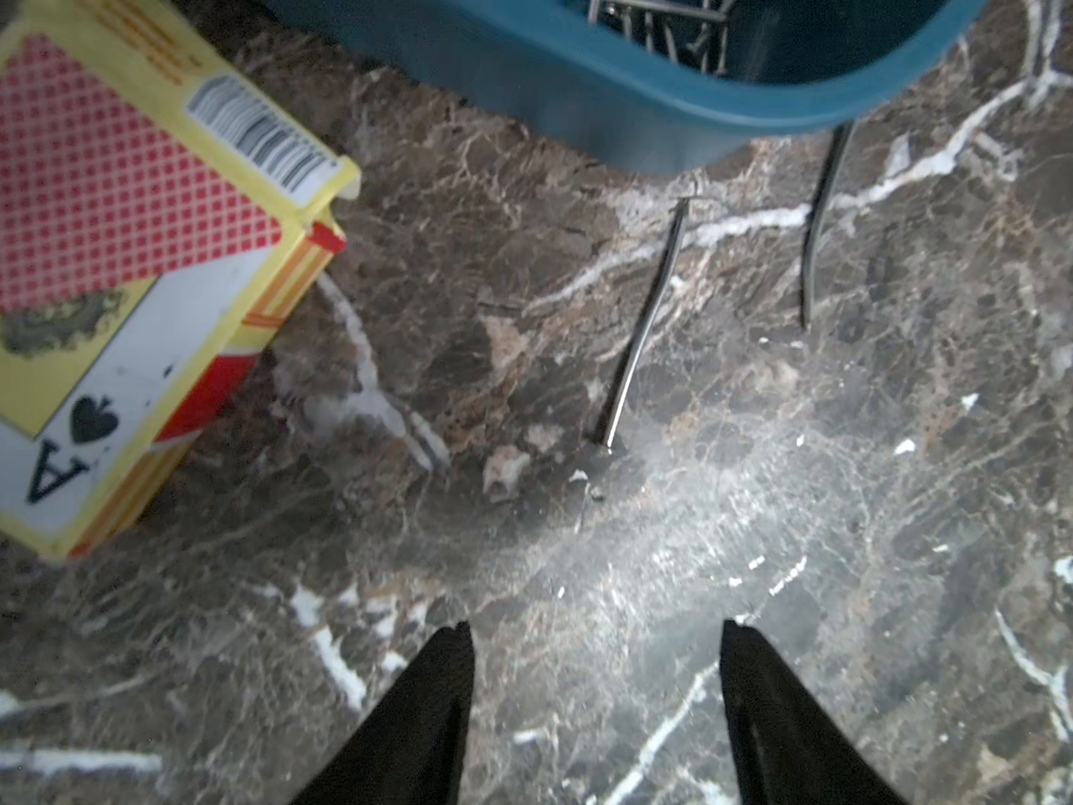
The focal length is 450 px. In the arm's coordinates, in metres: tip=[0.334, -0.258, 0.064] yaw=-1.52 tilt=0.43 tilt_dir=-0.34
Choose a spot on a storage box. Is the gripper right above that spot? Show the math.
Storage box: pixel (151, 230)
Going straight down, the gripper lands at: (573, 551)
Error right in the picture ≈ -0.095 m
Error up in the picture ≈ 0.084 m
Picture right, in the arm's axes = (cos(yaw), sin(yaw)) = (cos(-1.52), sin(-1.52)) = (0.051, -0.999)
Picture up, in the arm's axes = (-sin(yaw), cos(yaw)) = (0.999, 0.051)
Move = error right × picture right + error up × picture up = -0.095 × (0.051, -0.999) + 0.084 × (0.999, 0.051) = (0.079, 0.099) m
Target = tip + move = (0.334, -0.258) + (0.079, 0.099) = (0.413, -0.159) m
Distance to move = √(0.079² + 0.099²) = 0.127 m
Lined up (within 0.02 m)? 0.127 ≥ 0.02, so no
